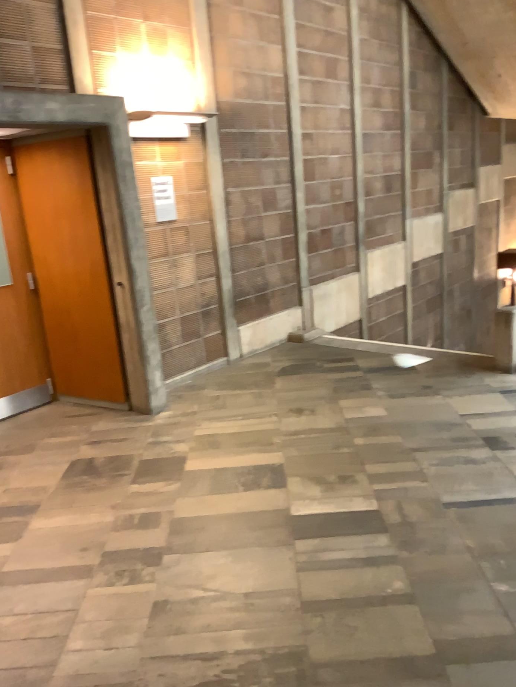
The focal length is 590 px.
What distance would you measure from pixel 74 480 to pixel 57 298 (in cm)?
163

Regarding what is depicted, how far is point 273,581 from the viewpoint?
2485 mm

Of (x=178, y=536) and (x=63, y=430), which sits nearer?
(x=178, y=536)

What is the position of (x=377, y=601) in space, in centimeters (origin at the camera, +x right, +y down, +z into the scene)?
(46, 101, 232)

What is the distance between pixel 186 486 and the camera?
3333 millimetres

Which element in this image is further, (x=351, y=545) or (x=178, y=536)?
(x=178, y=536)

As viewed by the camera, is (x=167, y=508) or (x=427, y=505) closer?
(x=427, y=505)

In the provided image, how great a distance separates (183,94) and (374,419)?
9.87 ft

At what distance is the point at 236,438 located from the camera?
3.90 metres

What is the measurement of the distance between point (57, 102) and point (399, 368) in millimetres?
3238

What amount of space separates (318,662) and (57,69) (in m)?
3.85

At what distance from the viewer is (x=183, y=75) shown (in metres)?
4.77

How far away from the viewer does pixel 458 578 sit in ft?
7.87

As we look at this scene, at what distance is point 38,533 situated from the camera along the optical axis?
2997mm

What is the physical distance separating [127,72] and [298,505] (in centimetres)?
339

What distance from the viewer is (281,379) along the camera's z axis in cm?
488

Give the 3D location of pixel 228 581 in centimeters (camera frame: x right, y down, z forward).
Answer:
(-12, 100, 251)

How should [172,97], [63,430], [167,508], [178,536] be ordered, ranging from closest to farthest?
[178,536], [167,508], [63,430], [172,97]

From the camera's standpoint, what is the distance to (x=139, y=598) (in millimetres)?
2450

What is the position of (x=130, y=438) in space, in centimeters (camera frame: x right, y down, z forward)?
(-87, 65, 405)

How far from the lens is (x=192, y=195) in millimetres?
4903

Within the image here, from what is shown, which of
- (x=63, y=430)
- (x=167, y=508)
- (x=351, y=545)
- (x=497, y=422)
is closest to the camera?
(x=351, y=545)

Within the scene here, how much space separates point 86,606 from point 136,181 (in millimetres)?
3181
